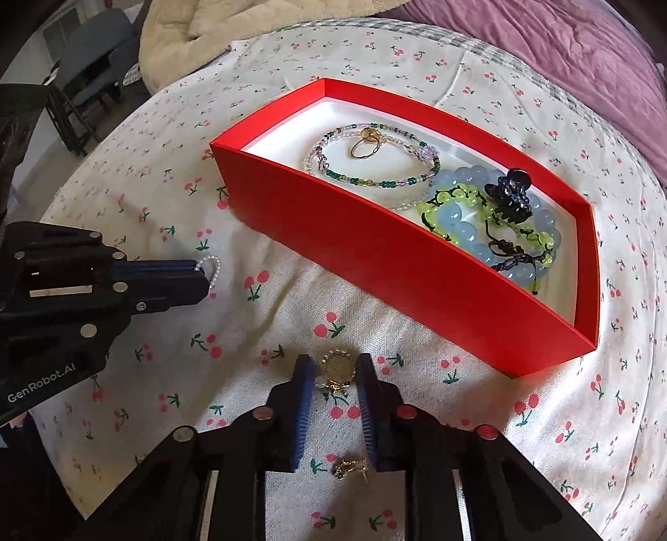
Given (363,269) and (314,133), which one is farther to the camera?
(314,133)

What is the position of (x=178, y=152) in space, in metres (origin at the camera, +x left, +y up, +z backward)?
(0.134, 0.107, -0.189)

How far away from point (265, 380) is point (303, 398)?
33mm

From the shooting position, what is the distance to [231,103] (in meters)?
0.225

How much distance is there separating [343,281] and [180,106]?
0.340m

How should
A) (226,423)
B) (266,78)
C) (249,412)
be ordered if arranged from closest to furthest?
(249,412) < (226,423) < (266,78)

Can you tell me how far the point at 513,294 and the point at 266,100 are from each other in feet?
0.850

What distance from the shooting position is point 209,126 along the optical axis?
0.203 meters

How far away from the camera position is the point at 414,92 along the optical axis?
221 millimetres

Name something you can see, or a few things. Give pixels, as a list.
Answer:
- gold ring (336, 368)

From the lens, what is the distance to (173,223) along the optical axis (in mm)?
148

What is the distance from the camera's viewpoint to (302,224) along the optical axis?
4.47 inches

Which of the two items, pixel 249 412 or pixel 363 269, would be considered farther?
pixel 363 269

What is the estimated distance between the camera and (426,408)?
0.101 metres

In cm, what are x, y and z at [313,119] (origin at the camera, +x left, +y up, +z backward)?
(1.1, 9.0, -14.0)

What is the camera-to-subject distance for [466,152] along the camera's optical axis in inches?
4.81

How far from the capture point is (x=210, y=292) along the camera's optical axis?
0.132 metres

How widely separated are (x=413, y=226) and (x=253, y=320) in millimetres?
87
